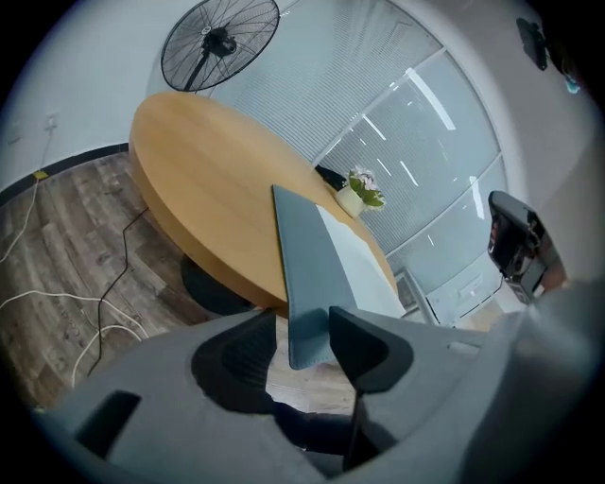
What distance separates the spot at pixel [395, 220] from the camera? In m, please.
1.138 metres
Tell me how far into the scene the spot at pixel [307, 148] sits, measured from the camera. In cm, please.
94.0 centimetres
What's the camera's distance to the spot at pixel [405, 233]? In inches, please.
46.6 inches
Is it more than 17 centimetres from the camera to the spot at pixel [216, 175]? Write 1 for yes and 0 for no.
0
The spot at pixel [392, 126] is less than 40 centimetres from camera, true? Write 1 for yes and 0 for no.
0
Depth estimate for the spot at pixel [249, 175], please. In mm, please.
174 millimetres
